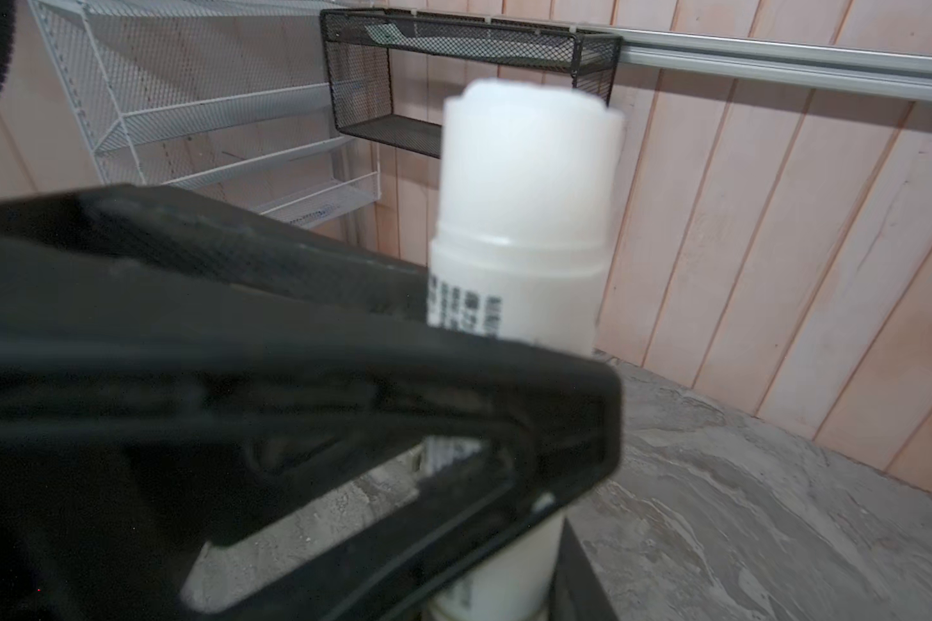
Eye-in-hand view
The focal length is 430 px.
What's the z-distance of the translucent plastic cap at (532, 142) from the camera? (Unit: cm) 5.0 cm
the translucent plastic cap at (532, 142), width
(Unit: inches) 0.9 in
